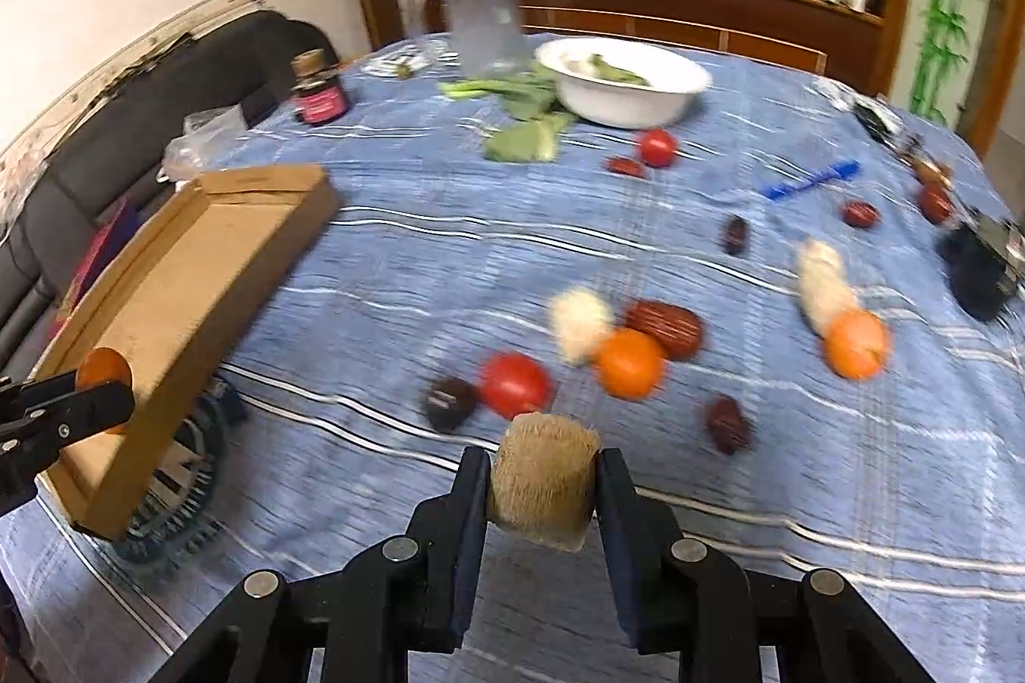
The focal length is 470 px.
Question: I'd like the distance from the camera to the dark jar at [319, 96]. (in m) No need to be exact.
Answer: 0.43 metres from the camera.

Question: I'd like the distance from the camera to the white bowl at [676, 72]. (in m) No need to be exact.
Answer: 0.37 metres from the camera.

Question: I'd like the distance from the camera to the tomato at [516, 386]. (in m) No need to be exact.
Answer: 0.20 metres from the camera.

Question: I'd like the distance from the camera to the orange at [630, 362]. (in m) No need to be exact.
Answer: 0.20 metres from the camera.

